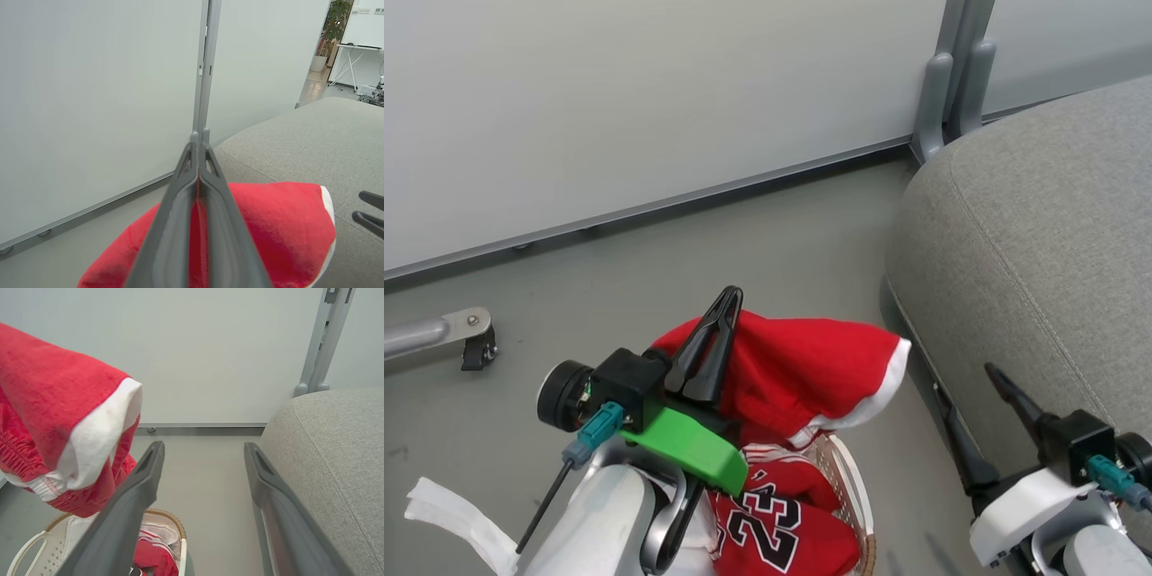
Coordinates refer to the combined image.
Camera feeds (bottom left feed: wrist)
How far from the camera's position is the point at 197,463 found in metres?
0.72

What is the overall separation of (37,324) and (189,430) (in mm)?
623

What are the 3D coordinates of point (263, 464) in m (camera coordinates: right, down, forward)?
(0.032, 0.015, 0.090)

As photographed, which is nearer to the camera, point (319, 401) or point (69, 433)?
point (69, 433)

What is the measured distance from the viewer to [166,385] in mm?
692

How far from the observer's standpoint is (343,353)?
1.885ft

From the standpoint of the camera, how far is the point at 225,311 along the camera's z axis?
53.9 cm

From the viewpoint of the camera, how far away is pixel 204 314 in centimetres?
54.7

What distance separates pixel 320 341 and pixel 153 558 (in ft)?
2.26

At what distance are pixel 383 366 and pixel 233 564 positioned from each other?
718mm

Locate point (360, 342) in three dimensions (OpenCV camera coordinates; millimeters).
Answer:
(488, -257, 550)

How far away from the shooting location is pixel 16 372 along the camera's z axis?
0.363ft

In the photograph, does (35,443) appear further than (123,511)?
Yes

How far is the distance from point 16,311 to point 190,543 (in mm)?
825

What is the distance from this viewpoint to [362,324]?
1.710 ft

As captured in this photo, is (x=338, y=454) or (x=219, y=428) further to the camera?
(x=219, y=428)

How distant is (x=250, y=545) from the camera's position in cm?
49.2
